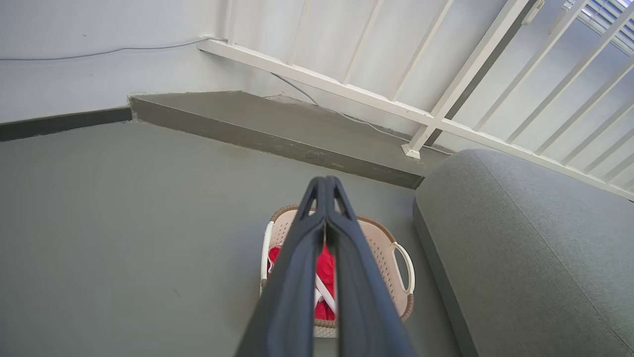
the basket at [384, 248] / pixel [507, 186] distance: 30.8 cm
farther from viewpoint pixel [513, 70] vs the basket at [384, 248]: pixel [513, 70]
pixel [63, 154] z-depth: 57.1 cm
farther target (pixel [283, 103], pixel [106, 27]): pixel [283, 103]
